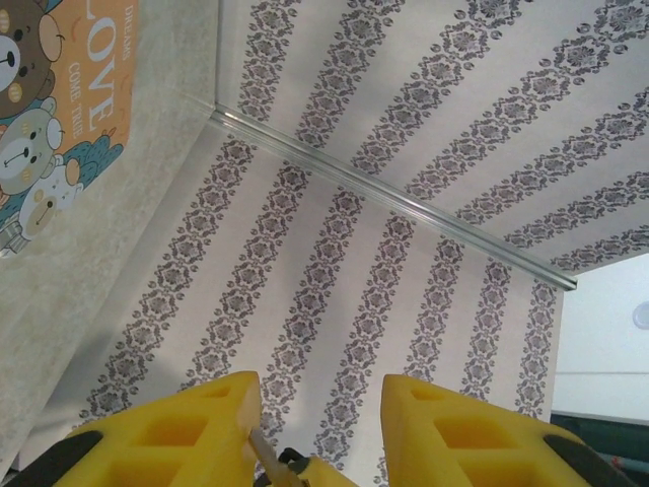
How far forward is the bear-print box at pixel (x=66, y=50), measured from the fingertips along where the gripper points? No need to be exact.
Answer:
~14 centimetres.
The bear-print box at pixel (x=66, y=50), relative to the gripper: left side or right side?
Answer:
Left.
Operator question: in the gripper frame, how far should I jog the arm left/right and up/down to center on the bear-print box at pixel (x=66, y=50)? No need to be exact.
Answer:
Left by 12 centimetres, up by 7 centimetres.
